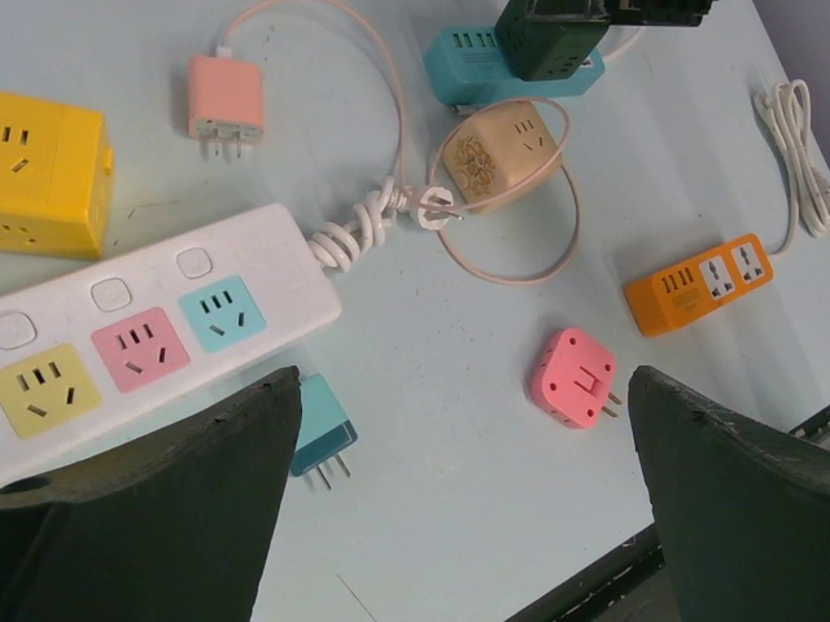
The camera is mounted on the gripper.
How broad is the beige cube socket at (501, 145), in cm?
about 5.4 centimetres
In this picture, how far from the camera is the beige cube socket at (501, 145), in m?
about 0.377 metres
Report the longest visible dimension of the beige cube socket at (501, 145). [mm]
about 76 millimetres
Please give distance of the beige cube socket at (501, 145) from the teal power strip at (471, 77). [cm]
about 7.6 centimetres
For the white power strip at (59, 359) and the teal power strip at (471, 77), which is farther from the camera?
the teal power strip
